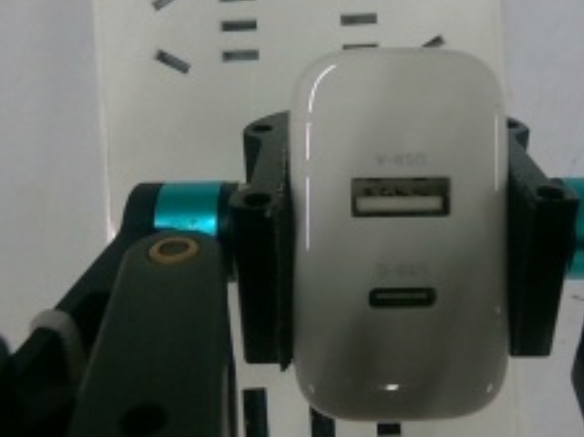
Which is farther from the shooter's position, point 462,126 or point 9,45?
point 9,45

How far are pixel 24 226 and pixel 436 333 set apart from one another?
0.376 ft

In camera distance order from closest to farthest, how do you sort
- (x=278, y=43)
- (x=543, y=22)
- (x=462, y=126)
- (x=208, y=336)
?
1. (x=208, y=336)
2. (x=462, y=126)
3. (x=278, y=43)
4. (x=543, y=22)

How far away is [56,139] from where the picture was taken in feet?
0.50

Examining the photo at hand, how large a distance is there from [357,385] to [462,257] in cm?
2.6

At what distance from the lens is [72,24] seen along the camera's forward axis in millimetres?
150

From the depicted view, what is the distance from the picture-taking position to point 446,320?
0.282 ft

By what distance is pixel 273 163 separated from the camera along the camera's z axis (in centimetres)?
9.3

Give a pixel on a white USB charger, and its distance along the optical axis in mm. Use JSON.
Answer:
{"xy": [399, 231], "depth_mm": 85}

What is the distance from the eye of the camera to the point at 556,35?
0.471 feet

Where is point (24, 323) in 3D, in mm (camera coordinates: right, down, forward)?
(-69, 27, 155)

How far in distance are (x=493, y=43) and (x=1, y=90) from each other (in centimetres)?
12.3

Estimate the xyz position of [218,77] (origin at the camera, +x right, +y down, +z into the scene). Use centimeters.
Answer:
(-1.5, -3.0, 12.0)

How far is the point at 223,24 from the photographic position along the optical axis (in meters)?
0.12

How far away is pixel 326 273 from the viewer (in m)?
0.09

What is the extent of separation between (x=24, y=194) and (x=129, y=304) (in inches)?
3.99

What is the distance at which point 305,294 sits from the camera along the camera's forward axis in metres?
0.09
